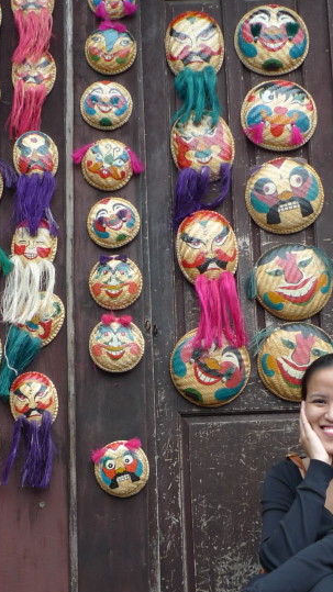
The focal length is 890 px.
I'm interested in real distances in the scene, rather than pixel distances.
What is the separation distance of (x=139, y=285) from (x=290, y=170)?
61cm

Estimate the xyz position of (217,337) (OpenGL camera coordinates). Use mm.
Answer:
(153, -127, -2694)

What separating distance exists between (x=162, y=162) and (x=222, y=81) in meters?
0.34

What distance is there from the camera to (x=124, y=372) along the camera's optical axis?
263 cm

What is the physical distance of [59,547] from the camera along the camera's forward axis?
98.4 inches

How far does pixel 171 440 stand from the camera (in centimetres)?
270

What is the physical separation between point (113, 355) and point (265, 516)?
2.49 feet

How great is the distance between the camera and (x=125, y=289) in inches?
105

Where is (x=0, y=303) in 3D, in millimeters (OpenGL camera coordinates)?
(-498, -24, -2670)

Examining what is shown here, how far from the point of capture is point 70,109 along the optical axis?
2.82m

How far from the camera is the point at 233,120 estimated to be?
2.93 m

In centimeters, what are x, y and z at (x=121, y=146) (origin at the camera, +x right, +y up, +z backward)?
(-14, 46, -277)

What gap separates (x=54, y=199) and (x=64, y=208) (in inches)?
1.6

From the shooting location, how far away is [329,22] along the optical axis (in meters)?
2.98

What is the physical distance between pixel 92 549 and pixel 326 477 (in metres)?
0.87

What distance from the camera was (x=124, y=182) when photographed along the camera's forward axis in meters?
2.76

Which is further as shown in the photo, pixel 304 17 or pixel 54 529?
pixel 304 17

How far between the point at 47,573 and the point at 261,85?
1.66m

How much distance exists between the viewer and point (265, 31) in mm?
2954
